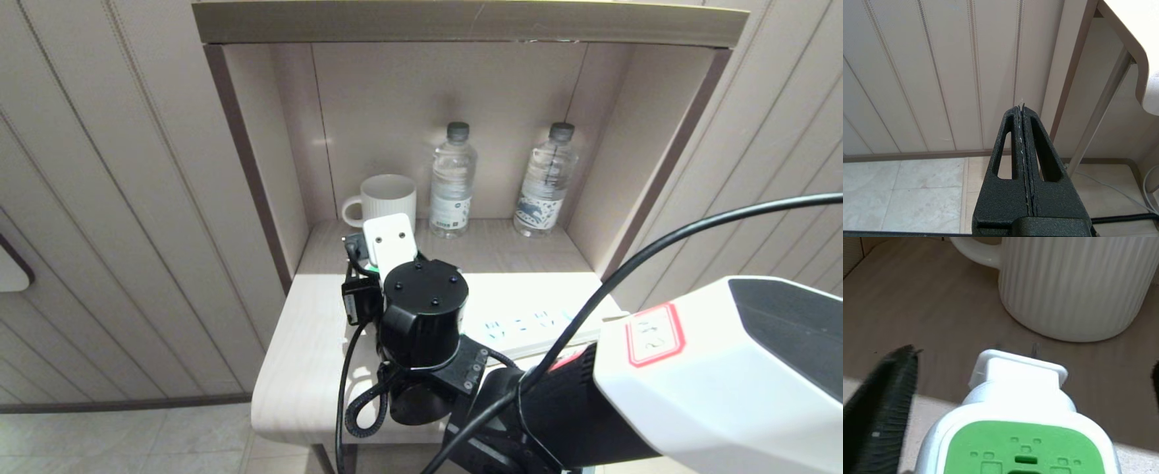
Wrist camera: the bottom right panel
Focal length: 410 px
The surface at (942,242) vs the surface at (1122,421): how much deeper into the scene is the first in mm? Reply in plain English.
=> How much farther the surface at (942,242) is than the surface at (1122,421) from the camera: 97 mm.
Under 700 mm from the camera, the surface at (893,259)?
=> Yes
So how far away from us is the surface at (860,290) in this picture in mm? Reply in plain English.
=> The scene depth at the surface at (860,290) is 275 mm.
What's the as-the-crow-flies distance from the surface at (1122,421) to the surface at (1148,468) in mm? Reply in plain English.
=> The direct distance between the surface at (1122,421) and the surface at (1148,468) works out to 30 mm.
